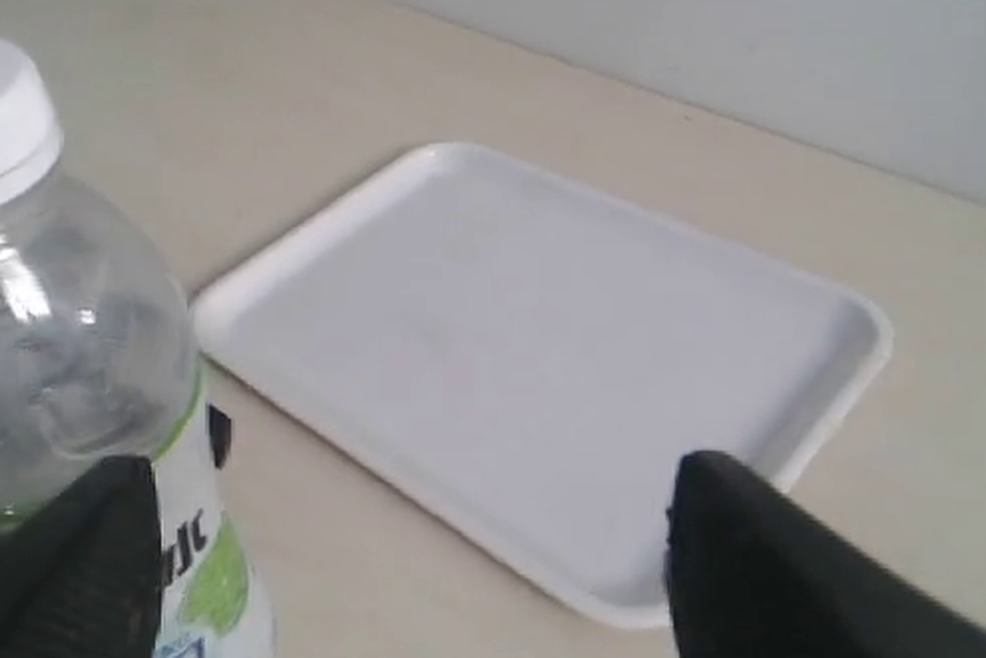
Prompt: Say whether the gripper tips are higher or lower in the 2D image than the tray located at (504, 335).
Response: The gripper tips are lower in the 2D image.

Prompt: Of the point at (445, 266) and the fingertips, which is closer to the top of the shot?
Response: The point at (445, 266) is nearer the top of the shot than the fingertips.

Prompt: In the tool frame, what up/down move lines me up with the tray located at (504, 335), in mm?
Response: It's 115 millimetres down.

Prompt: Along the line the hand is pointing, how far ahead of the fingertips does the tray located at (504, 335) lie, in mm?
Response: Close to 296 millimetres.

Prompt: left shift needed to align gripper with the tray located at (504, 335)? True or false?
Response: false

